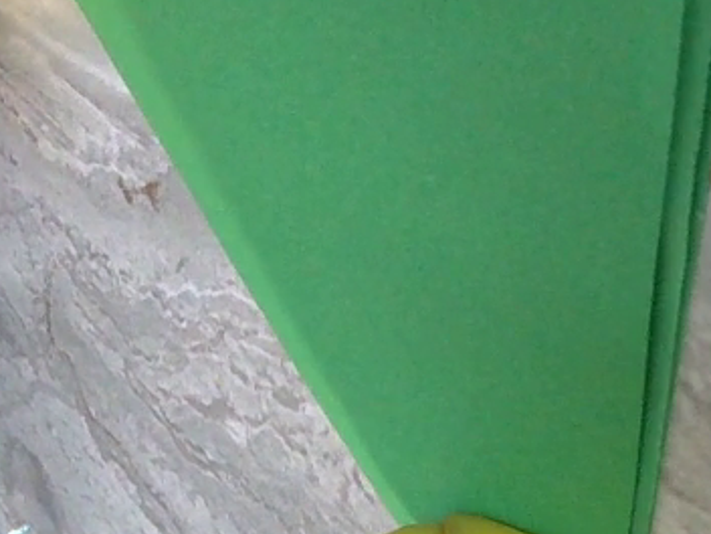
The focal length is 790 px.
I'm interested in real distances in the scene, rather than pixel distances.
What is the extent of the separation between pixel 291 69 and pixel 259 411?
52mm

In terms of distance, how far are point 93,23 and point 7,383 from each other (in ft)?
0.35

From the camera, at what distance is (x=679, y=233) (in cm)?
6.3

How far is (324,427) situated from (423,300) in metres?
0.03

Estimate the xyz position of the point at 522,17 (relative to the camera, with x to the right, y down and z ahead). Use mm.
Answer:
(14, -22, 67)

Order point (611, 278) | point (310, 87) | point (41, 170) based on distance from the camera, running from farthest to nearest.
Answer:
point (41, 170) > point (310, 87) > point (611, 278)

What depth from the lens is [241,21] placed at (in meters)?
0.10

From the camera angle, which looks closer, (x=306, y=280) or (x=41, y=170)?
(x=306, y=280)

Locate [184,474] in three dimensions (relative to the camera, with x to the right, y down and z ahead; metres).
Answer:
(-0.029, 0.036, 0.142)

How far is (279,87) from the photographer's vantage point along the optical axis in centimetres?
9.3

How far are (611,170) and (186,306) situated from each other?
0.08 metres

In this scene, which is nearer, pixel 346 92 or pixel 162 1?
pixel 346 92

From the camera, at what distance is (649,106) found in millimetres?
61

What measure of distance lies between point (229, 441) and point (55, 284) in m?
0.05

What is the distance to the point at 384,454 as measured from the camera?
0.10 meters

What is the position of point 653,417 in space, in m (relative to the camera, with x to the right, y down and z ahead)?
(0.027, 0.014, 0.070)

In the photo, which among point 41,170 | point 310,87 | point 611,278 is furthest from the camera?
point 41,170

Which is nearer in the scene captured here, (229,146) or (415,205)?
(415,205)

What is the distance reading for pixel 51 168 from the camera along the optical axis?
145 millimetres

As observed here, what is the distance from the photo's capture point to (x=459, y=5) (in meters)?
0.07

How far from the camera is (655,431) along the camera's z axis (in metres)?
0.07

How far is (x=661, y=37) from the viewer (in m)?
0.06
